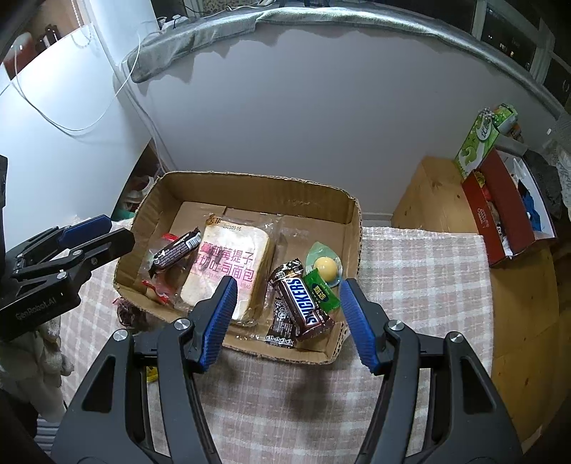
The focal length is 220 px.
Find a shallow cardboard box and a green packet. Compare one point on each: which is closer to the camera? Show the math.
Shallow cardboard box: at (250, 185), depth: about 25.4 cm
Green packet: at (323, 291), depth: about 21.4 cm
Compare the depths: 21.4 < 25.4
Closer: green packet
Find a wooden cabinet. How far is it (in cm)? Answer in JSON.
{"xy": [439, 199], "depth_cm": 55.4}
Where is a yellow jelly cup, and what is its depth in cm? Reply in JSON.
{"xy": [329, 264], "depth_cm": 22.4}
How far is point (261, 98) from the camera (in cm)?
53.1
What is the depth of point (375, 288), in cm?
23.2
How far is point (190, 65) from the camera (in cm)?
42.9
